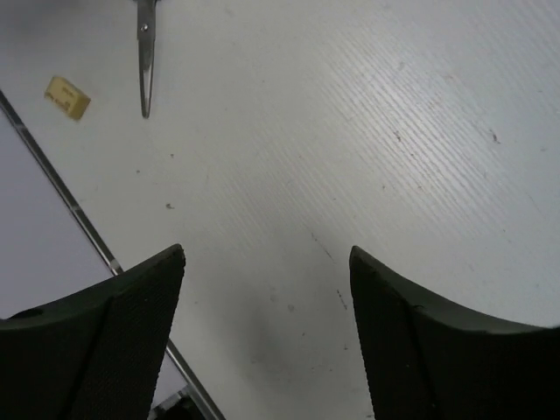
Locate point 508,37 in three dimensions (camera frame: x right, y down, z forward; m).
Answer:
(0.149, -0.116, 0.221)

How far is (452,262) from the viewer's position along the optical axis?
0.238 meters

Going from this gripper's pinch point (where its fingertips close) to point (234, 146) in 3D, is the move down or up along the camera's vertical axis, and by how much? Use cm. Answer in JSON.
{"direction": "up", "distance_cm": 7.1}

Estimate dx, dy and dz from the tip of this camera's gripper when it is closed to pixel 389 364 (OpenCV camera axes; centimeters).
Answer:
(3.7, 2.5, -5.5)

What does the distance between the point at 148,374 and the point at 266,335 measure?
0.172 metres

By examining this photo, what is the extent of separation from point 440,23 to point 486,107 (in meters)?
0.065

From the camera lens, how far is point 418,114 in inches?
9.33

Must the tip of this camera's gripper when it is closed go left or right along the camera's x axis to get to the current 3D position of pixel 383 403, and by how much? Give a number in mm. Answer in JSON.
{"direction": "right", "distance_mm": 37}

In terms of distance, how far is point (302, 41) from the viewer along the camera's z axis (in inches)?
9.93

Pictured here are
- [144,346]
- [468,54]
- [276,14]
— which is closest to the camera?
[144,346]

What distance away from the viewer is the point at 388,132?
24.3 centimetres

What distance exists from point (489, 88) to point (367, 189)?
0.103 metres

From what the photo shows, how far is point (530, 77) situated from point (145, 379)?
0.273 metres

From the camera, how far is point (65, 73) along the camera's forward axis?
0.302 metres

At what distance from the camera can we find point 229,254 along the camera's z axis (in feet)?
0.907

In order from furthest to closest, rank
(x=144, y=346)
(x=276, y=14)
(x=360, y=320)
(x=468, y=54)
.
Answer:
(x=276, y=14), (x=468, y=54), (x=360, y=320), (x=144, y=346)

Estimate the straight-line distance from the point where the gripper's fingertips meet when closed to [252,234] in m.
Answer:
0.123

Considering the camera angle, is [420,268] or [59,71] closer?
[420,268]

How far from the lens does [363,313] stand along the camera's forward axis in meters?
0.124

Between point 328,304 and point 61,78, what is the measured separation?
0.296m

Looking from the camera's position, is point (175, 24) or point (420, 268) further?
point (175, 24)

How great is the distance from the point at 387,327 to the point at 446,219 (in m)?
0.167

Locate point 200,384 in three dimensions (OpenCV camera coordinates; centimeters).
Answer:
(-6.8, 14.6, 29.3)

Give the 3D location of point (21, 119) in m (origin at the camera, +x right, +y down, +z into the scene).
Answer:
(-0.242, -0.089, 0.316)

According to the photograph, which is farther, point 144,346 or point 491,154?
point 491,154

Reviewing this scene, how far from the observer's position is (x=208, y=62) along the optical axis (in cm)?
27.0

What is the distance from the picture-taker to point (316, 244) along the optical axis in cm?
26.0
